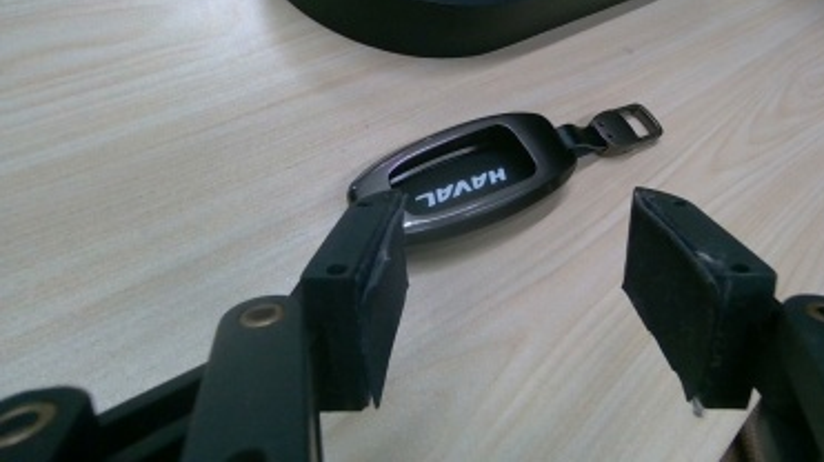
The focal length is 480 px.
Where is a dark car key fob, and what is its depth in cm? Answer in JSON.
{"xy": [476, 172], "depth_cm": 17.6}
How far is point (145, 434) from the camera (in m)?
0.06
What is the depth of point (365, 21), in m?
0.20
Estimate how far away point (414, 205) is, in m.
0.16
